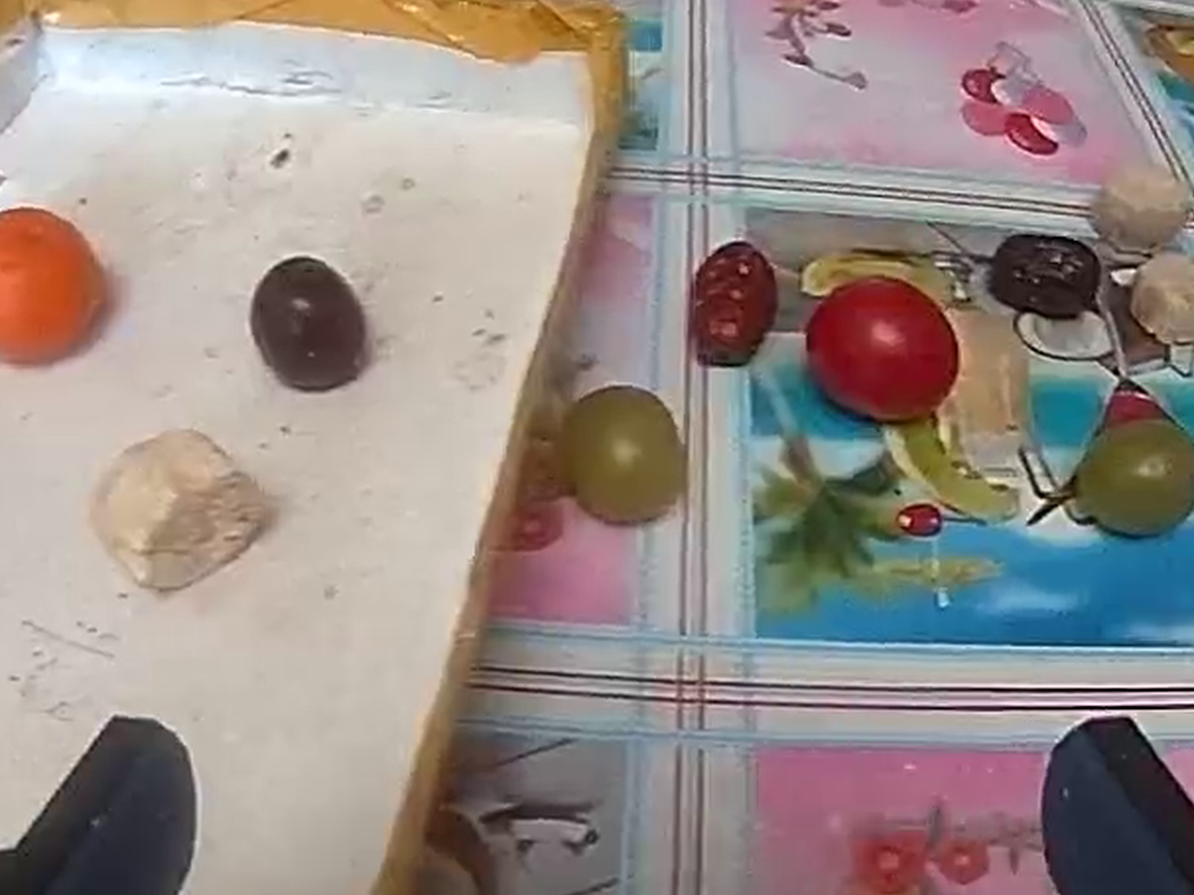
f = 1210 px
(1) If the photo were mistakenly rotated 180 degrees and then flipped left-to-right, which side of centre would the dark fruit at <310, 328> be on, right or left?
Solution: left
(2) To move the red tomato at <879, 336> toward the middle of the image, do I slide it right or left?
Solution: left
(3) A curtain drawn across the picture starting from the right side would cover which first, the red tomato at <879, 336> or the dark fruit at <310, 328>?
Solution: the red tomato
